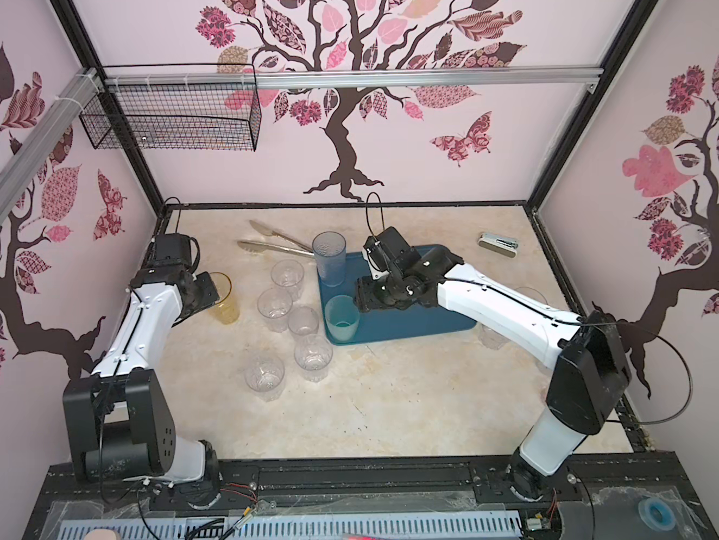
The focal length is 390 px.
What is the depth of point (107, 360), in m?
0.463
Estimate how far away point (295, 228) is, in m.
1.185
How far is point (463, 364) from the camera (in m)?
0.916
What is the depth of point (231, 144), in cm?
88.5
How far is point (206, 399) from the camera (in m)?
0.869
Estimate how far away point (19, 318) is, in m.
0.725
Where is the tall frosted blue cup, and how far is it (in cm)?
(329, 247), 101.2 cm
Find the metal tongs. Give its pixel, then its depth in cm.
(280, 242), 113.7 cm
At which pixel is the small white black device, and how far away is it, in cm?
(507, 247), 110.7 cm
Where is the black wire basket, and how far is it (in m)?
(218, 117), 0.822 m
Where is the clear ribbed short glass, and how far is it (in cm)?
(264, 374), 88.6 cm
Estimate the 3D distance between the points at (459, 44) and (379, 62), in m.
0.183
